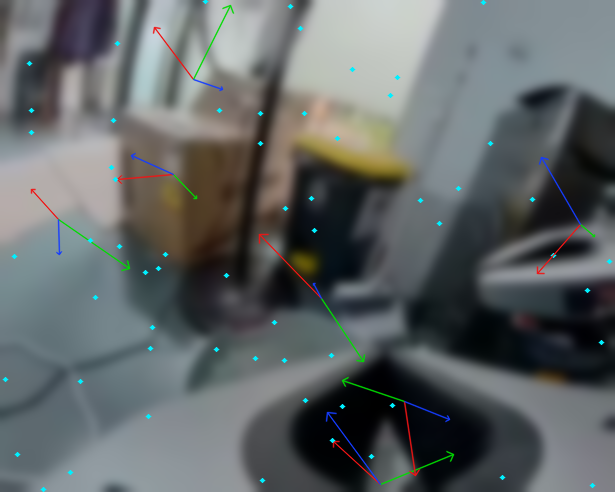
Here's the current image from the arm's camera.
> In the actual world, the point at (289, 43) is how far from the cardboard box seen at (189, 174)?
Roughly 47.5 cm
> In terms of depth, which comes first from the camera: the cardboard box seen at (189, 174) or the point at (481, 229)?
The point at (481, 229)
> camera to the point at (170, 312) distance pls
Roughly 77.9 cm
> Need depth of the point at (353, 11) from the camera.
Roughly 107.7 cm
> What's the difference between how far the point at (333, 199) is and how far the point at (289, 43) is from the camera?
Roughly 30.9 cm
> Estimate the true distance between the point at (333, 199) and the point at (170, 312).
Roughly 63.6 cm
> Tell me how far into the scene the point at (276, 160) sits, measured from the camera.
Roughly 114.0 cm
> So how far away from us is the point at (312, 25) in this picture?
Roughly 120.3 cm
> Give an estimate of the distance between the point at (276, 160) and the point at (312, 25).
Roughly 91.2 cm
